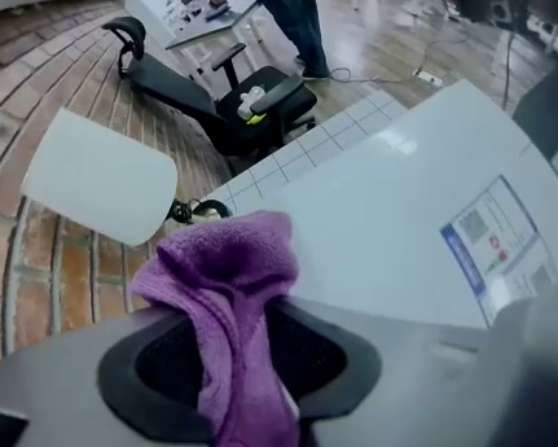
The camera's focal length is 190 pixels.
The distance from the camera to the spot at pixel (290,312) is 9 cm.
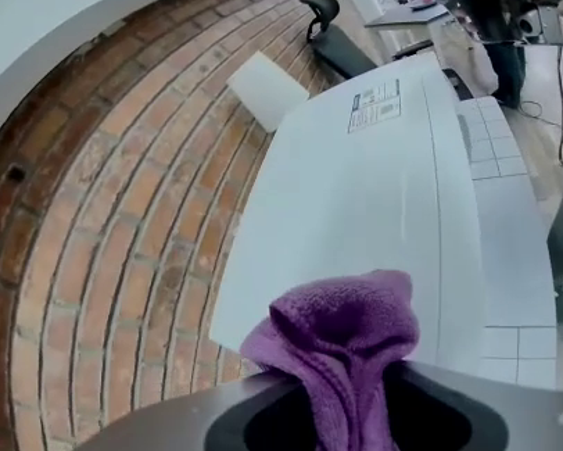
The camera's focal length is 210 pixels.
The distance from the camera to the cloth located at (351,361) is 8 cm.
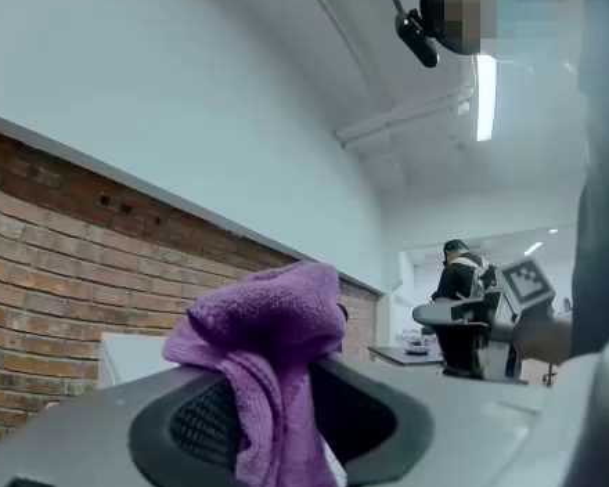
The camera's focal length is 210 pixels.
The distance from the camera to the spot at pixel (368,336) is 253 cm.
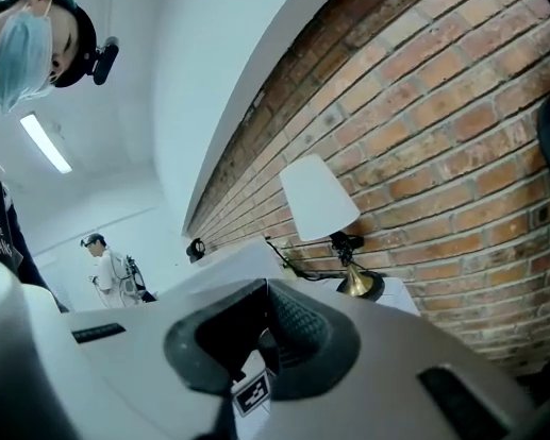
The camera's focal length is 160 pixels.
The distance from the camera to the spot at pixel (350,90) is 30 cm.
